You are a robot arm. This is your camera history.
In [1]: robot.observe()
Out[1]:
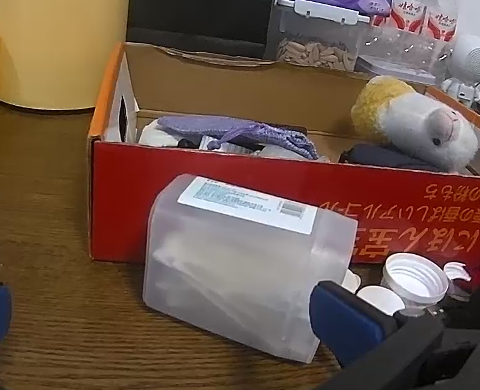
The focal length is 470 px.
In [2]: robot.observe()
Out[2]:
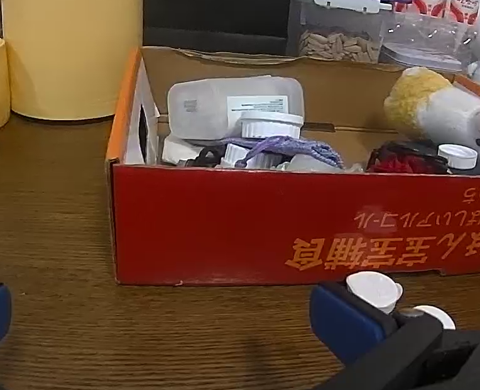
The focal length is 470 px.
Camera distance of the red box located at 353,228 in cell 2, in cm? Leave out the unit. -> 23.1
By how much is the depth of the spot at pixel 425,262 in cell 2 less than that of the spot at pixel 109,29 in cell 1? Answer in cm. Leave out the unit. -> 15.9
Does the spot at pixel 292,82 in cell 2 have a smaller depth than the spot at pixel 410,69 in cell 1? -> yes
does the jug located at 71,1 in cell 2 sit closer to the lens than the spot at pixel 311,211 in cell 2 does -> no
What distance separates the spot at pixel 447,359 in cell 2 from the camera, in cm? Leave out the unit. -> 8.5
